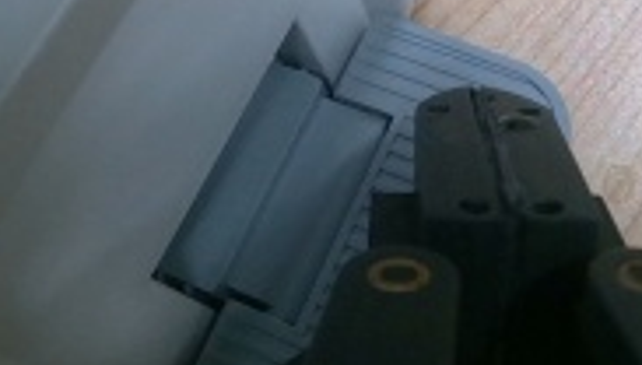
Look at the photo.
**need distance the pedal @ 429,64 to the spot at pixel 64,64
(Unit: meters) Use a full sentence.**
The pedal @ 429,64 and the spot at pixel 64,64 are 0.066 meters apart.

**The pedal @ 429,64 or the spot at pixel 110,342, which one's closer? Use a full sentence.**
In this photo, of the spot at pixel 110,342 and the pedal @ 429,64, the one closer to the camera is the spot at pixel 110,342.

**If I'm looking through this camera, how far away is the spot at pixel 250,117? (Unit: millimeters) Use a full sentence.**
Along the camera's viewing axis, the spot at pixel 250,117 is 114 millimeters out.

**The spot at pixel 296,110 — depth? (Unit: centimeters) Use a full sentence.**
The camera sees the spot at pixel 296,110 at a depth of 11.6 centimeters.

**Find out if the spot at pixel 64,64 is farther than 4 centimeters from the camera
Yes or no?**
Yes

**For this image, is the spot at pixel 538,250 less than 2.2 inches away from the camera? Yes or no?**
No

